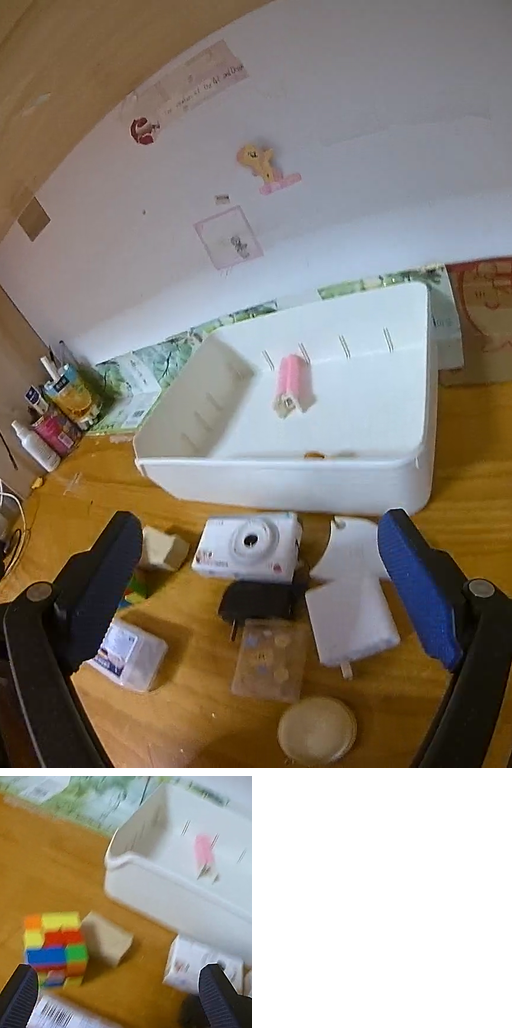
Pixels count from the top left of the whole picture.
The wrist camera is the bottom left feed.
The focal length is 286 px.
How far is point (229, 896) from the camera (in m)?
0.433
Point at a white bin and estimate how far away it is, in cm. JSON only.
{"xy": [213, 905], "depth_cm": 30.1}
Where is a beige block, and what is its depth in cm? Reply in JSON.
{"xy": [108, 940], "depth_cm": 30.0}
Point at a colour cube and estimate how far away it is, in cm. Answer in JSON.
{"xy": [56, 947], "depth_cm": 24.7}
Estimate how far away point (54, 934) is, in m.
0.255
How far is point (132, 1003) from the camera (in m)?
0.283
